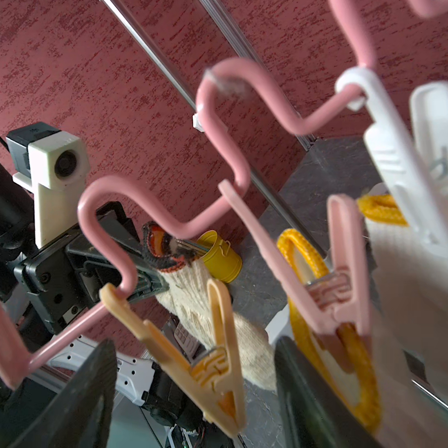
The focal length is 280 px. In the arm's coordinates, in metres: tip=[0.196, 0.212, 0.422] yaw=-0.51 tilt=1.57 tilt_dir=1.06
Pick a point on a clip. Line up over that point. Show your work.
Clip: pixel (210, 380)
Spot straight below the gripper: (195, 354)
Gap right in the picture: about -0.004 m
Gap up in the picture: about -0.001 m
Picture right, in the arm's axes = (cos(yaw), sin(yaw)) = (cos(-0.51), sin(-0.51)) = (0.873, -0.488)
Picture up, in the arm's axes = (-sin(yaw), cos(yaw)) = (0.488, 0.873)
Move = gap right * picture right + gap up * picture up = -0.004 * (0.873, -0.488) + (-0.001) * (0.488, 0.873) = (-0.004, 0.001) m
Goal = tip + move = (0.196, 0.212) + (-0.004, 0.001) = (0.192, 0.213) m
Distance to move = sqrt((-0.004)^2 + 0.001^2) = 0.004 m
Lined up before the move (within 0.02 m)? 0.004 < 0.02, so yes
